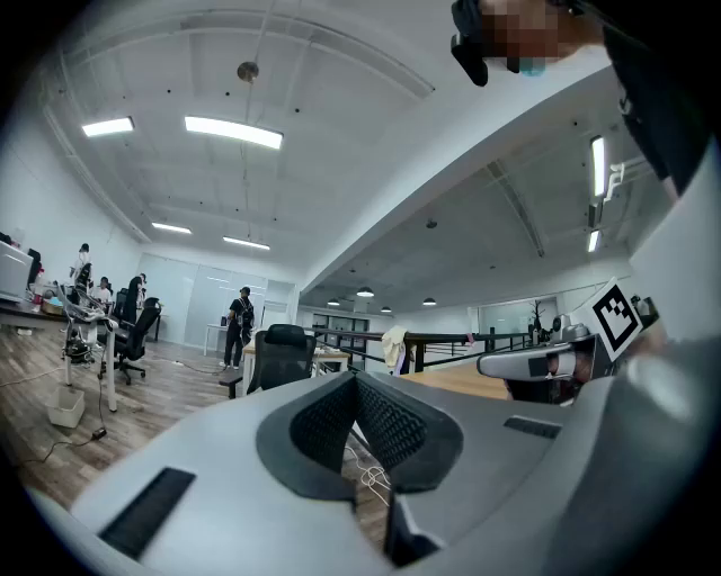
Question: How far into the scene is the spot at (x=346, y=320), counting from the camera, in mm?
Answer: 6925 millimeters

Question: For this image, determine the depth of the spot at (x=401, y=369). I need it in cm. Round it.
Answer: 112 centimeters

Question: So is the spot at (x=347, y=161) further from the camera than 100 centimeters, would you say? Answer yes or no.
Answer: Yes

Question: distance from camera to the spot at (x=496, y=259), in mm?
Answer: 4126 millimeters

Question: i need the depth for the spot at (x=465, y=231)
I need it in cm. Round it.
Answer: 330 centimeters

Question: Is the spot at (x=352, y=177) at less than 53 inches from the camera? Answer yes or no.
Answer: No

